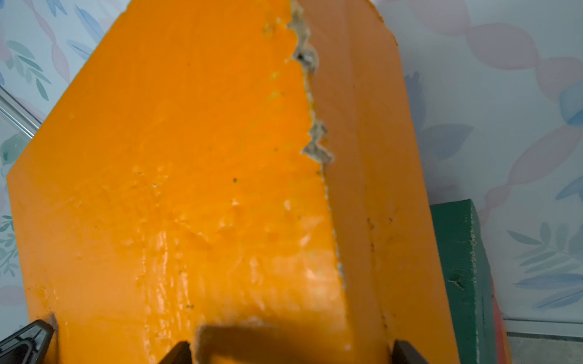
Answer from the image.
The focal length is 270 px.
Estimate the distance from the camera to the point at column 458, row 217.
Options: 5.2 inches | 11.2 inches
11.2 inches
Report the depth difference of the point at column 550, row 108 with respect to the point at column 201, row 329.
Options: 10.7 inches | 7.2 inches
7.2 inches
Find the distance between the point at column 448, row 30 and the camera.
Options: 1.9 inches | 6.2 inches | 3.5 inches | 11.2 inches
11.2 inches
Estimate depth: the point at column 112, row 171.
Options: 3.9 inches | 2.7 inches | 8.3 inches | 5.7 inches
5.7 inches
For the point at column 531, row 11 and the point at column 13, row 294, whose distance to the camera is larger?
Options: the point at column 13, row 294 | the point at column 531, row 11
the point at column 13, row 294
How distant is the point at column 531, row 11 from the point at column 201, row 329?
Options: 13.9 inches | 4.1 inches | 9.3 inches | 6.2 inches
13.9 inches
